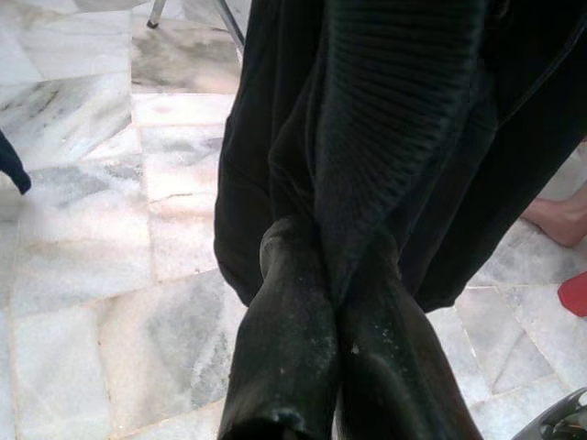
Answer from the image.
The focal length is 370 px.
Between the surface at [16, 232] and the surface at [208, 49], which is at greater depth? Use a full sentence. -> Seen from the camera, of the surface at [16, 232] and the surface at [208, 49] the further one is the surface at [208, 49].
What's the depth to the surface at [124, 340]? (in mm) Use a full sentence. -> The range from the camera to the surface at [124, 340] is 666 millimetres.
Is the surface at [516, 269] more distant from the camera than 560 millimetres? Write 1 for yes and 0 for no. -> 1
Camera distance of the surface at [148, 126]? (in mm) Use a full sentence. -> The surface at [148, 126] lies at roughly 897 millimetres from the camera.
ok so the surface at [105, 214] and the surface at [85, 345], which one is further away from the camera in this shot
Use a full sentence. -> Seen from the camera, of the surface at [105, 214] and the surface at [85, 345] the further one is the surface at [105, 214].
